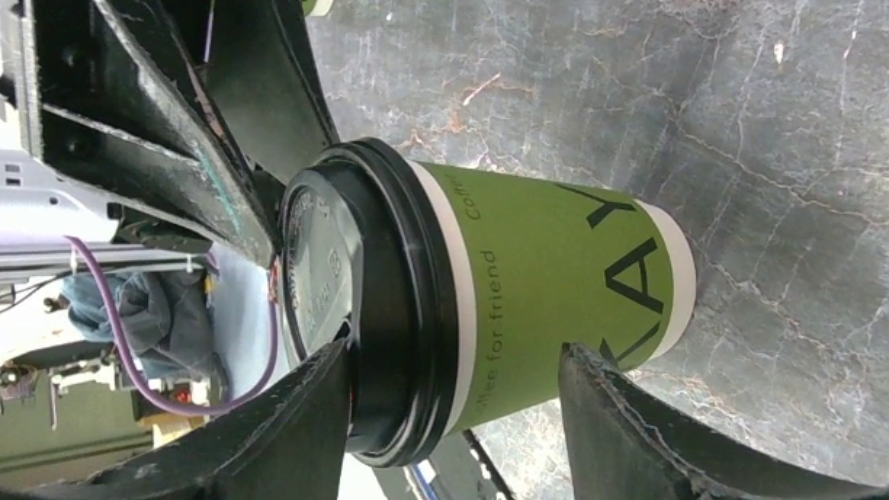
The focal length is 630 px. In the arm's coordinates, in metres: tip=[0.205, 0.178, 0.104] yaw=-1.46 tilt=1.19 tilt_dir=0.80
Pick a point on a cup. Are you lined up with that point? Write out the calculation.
Cup: at (475, 266)
Where the gripper would land if it went straight down: (455, 354)
Gap right in the image ≈ -0.003 m
Gap up in the image ≈ 0.020 m
Image right, in the arm's axes = (cos(yaw), sin(yaw)) = (cos(-1.46), sin(-1.46)) = (0.111, -0.994)
Image up, in the arm's axes = (-sin(yaw), cos(yaw)) = (0.994, 0.111)
Move = gap right · image right + gap up · image up = -0.003 · (0.111, -0.994) + 0.020 · (0.994, 0.111) = (0.020, 0.005) m
Target = tip + move = (0.205, 0.178) + (0.020, 0.005) = (0.225, 0.183) m
Distance to move = √(0.020² + 0.005²) = 0.021 m
Lined up (within 0.02 m)? 0.021 ≥ 0.02, so no
